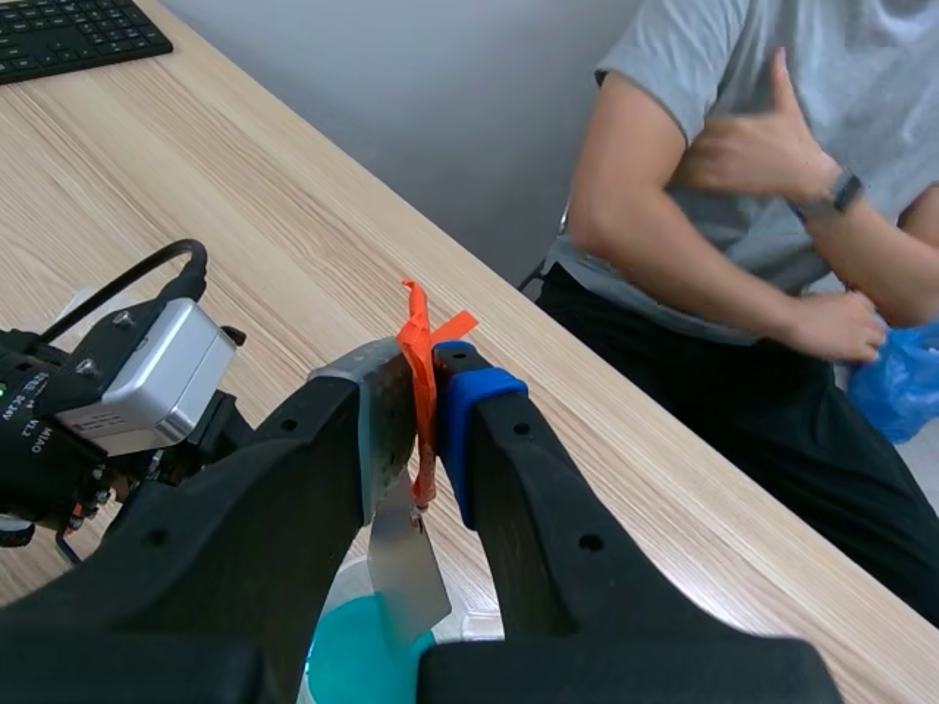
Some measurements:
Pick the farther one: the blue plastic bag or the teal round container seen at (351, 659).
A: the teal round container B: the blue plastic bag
B

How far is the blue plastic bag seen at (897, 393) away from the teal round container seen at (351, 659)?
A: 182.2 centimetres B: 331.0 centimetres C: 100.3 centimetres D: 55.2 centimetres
A

